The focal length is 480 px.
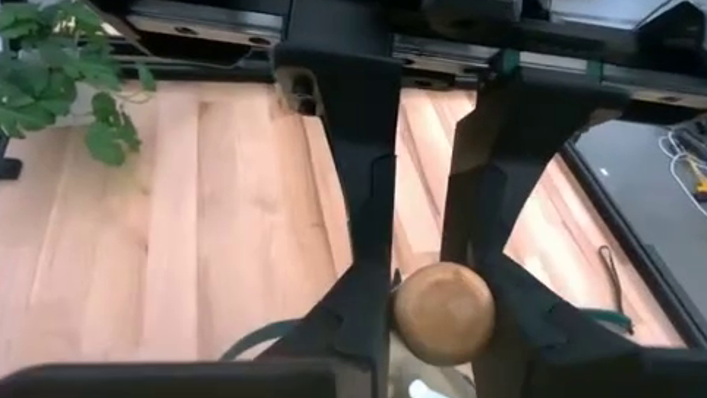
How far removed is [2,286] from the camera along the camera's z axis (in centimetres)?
43.7

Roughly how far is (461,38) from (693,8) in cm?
5.9

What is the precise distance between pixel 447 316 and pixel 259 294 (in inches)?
16.32

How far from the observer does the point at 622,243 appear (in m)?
0.609

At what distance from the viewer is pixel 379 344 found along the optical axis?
0.071 m

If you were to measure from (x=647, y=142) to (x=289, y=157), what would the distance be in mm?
2282

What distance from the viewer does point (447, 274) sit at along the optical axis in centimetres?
8.4

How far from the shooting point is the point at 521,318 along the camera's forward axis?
0.225 feet

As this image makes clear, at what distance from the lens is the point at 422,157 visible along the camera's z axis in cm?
65.1

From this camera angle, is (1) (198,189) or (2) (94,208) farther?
(1) (198,189)

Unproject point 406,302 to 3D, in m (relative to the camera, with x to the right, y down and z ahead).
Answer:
(0.009, 0.018, 0.083)

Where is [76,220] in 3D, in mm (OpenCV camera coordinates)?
(-279, 21, 492)

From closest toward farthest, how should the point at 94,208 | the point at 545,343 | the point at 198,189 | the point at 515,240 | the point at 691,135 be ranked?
the point at 545,343 < the point at 94,208 < the point at 198,189 < the point at 515,240 < the point at 691,135

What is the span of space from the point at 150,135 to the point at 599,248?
1.909ft

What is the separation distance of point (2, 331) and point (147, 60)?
37.3 centimetres

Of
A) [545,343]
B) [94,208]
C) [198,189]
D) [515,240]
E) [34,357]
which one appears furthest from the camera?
[515,240]

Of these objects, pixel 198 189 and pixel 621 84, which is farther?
pixel 198 189

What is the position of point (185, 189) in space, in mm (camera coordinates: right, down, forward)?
(-188, -11, 541)

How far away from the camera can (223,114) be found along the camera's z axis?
63.0cm

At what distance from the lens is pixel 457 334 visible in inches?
3.17

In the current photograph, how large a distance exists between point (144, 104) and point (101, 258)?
230 millimetres

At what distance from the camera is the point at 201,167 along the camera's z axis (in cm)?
56.6
